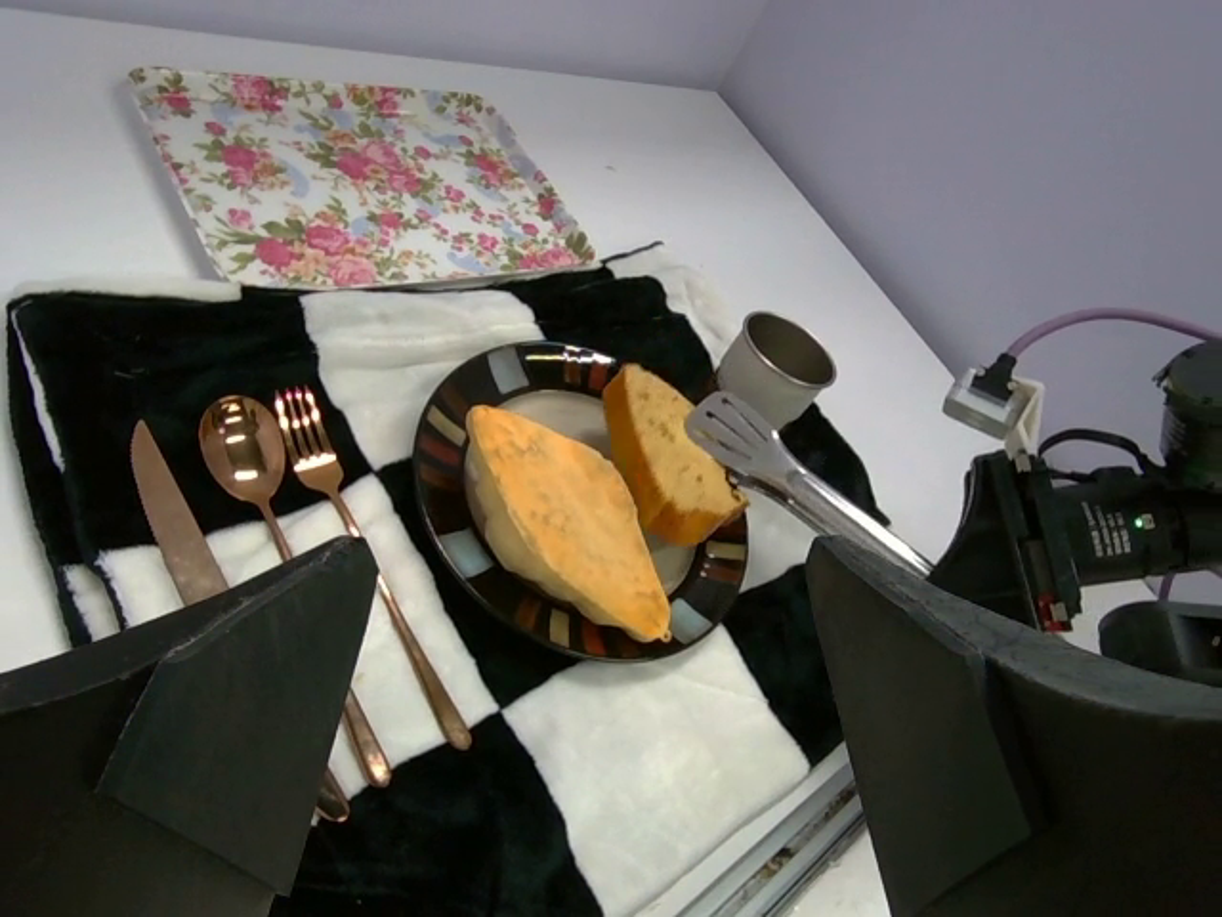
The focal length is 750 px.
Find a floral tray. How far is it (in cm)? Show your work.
Pixel: (316, 182)
Endpoints: (172, 173), (562, 204)
Apparent size = √((562 - 172)² + (204 - 173)²) = 391 px
Real size ≈ 29.2 cm
Distance from the camera = focal length × real size / apparent size = 750 × 29.2 / 391 = 56.0 cm
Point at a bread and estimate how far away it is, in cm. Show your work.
Pixel: (684, 497)
Endpoints: (616, 377), (707, 536)
Apparent size = √((707 - 616)² + (536 - 377)²) = 183 px
Real size ≈ 11.3 cm
Distance from the camera = focal length × real size / apparent size = 750 × 11.3 / 183 = 46.3 cm
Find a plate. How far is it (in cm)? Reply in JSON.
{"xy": [554, 383], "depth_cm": 49.9}
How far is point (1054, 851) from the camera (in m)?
0.067
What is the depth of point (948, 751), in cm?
8.7
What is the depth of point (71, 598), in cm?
31.1
